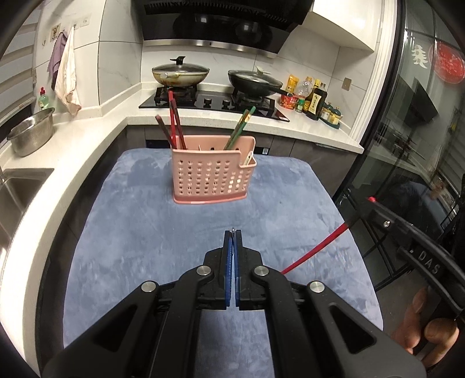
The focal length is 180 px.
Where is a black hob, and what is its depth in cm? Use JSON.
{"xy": [189, 97], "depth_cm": 86.6}
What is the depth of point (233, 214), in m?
0.420
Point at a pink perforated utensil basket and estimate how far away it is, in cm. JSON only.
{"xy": [207, 175], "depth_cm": 37.5}
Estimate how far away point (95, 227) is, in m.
0.309
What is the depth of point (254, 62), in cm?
101.7
